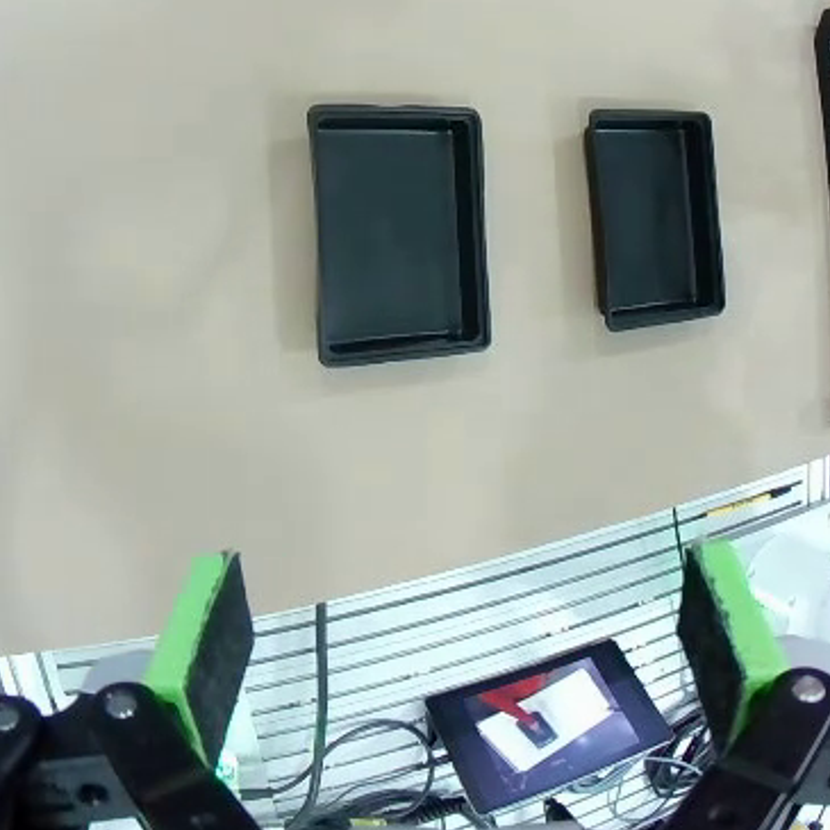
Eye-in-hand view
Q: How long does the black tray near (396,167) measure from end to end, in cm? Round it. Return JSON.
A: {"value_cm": 19}
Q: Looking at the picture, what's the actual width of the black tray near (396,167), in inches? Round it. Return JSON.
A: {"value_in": 5}
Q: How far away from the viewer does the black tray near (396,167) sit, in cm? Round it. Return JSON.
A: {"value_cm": 63}
